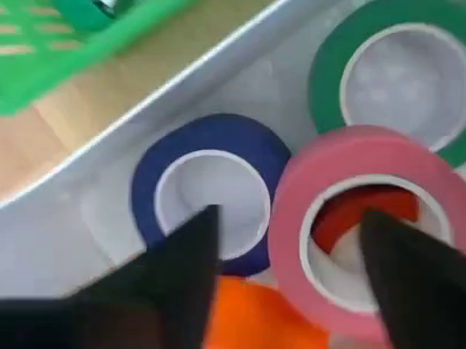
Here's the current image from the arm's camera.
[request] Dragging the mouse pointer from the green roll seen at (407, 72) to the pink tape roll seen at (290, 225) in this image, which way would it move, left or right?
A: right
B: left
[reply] B: left
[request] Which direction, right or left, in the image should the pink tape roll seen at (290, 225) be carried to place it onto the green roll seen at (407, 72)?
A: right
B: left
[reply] A: right
